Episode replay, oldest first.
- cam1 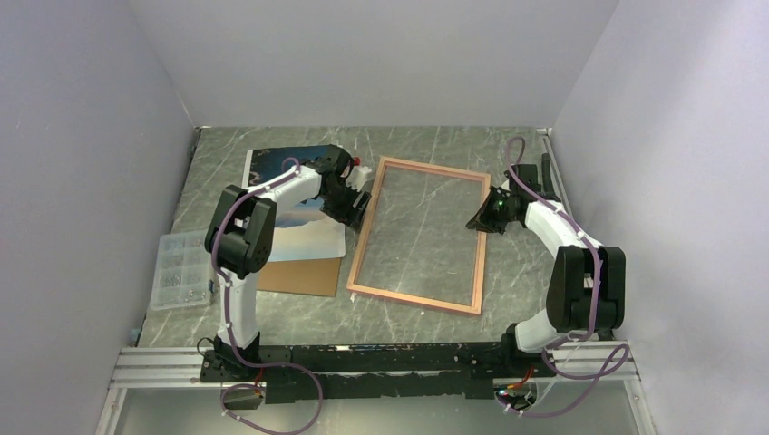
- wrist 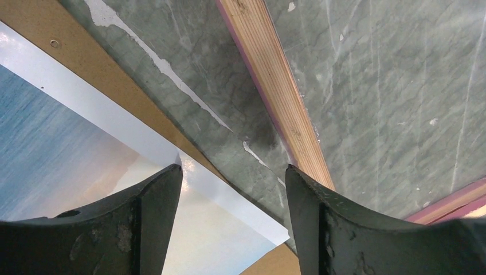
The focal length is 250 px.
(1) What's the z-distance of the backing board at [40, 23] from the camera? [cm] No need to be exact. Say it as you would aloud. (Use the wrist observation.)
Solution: ten centimetres
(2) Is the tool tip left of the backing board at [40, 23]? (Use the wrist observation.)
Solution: no
